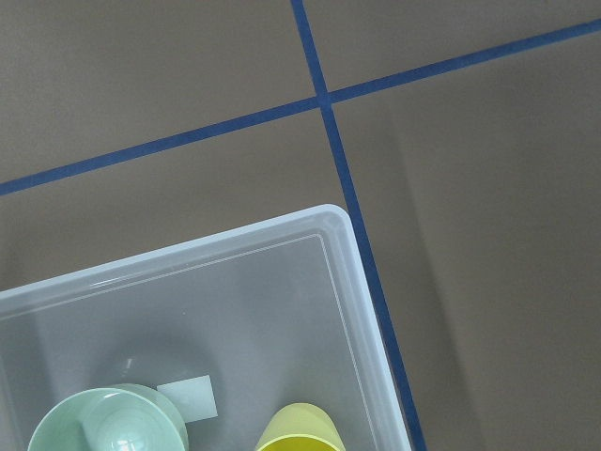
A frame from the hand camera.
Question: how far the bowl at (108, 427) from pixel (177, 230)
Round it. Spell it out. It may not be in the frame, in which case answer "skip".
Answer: seventeen centimetres

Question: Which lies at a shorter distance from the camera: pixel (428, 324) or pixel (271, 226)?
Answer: pixel (271, 226)

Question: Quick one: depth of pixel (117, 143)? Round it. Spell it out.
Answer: thirty-seven centimetres

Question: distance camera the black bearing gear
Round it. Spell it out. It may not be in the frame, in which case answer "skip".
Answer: skip

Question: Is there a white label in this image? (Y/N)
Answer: Y

